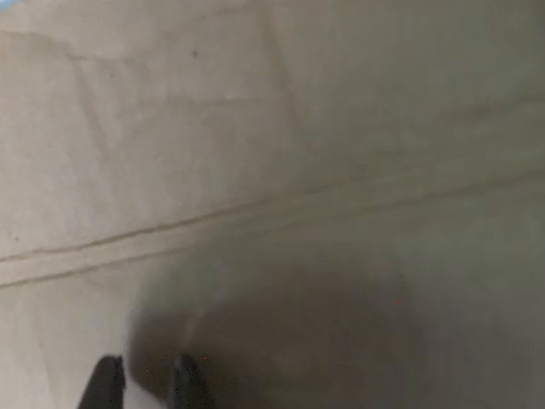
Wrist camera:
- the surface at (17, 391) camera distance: 114 mm
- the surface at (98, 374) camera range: 87 mm
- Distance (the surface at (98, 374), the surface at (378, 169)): 61 mm
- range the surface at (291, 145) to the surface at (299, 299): 28 mm
